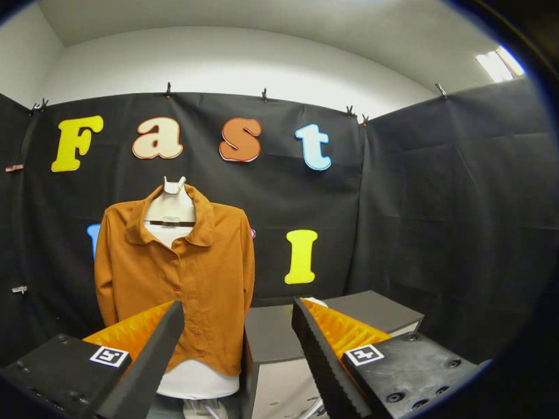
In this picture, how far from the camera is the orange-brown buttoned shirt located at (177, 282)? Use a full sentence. The orange-brown buttoned shirt located at (177, 282) has a depth from the camera of 50.1 centimetres.
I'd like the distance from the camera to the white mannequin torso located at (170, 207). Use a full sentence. Seen from the camera, the white mannequin torso located at (170, 207) lies at a depth of 53.3 centimetres.
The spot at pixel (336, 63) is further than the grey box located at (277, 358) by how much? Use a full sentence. The extra depth of the spot at pixel (336, 63) over the grey box located at (277, 358) is 99.1 centimetres.
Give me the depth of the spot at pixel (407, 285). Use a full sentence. The camera depth at the spot at pixel (407, 285) is 97.7 centimetres.
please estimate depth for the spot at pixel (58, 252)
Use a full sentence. The distance from the camera to the spot at pixel (58, 252) is 63.3 centimetres.
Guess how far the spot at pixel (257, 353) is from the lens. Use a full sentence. The estimated depth of the spot at pixel (257, 353) from the camera is 42.1 centimetres.
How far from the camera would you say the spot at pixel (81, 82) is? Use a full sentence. Measured from the camera, the spot at pixel (81, 82) is 75.5 centimetres away.
